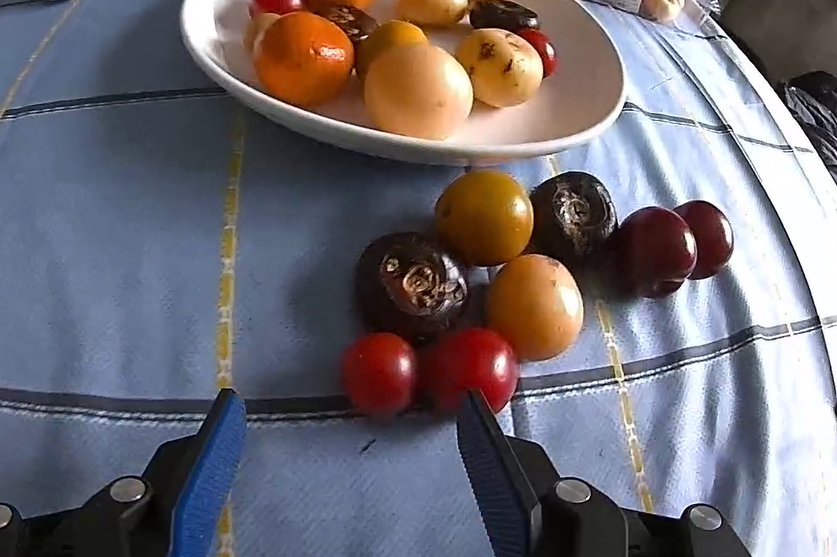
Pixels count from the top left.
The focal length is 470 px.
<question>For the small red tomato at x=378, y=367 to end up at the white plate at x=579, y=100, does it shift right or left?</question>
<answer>right</answer>
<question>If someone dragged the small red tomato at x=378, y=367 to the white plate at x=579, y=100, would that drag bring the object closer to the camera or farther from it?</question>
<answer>farther</answer>
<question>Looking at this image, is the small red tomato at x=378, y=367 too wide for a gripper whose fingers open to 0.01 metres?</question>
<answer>yes</answer>
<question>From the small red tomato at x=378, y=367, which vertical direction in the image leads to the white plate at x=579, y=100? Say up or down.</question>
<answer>up</answer>
